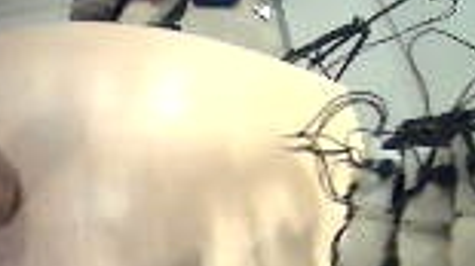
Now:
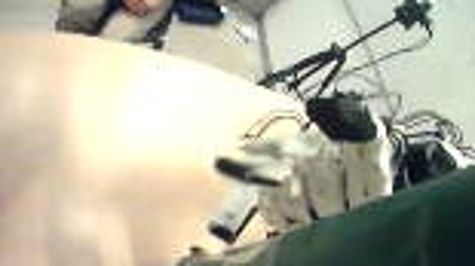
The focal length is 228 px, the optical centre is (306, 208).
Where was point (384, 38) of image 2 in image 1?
[407, 9]
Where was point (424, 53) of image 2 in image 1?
[450, 24]
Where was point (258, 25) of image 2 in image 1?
[276, 3]
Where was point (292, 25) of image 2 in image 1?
[311, 1]
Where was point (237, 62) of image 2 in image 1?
[258, 40]
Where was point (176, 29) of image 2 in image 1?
[192, 12]
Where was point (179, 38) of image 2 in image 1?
[197, 20]
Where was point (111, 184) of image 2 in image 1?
[143, 167]
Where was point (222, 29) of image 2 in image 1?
[238, 9]
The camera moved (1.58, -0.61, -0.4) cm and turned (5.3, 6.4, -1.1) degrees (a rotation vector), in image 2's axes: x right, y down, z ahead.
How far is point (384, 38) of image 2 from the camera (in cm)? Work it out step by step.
Same point in image 1: (407, 9)
Lens distortion: too large to triangulate
Estimated depth ≈ 106.4 cm
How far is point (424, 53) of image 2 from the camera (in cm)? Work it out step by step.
Same point in image 1: (450, 24)
Lens distortion: too large to triangulate
Estimated depth ≈ 94.2 cm
